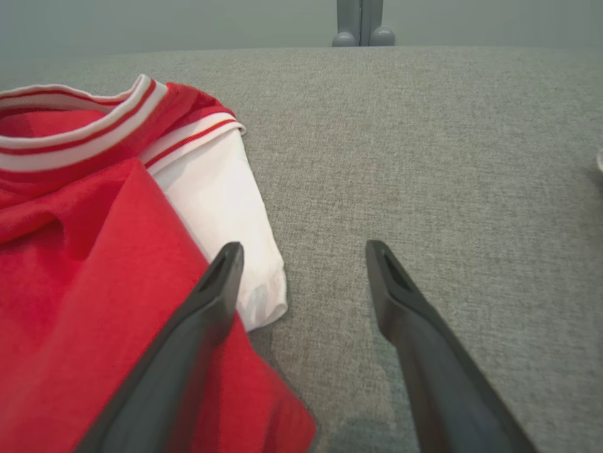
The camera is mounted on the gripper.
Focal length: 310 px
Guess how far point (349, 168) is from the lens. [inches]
5.9 inches
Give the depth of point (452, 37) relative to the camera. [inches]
17.6 inches
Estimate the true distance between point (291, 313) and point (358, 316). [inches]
0.9 inches
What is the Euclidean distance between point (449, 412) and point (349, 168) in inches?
4.3 inches
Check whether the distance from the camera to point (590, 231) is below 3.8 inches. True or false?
false
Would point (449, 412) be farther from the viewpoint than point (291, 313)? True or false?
false
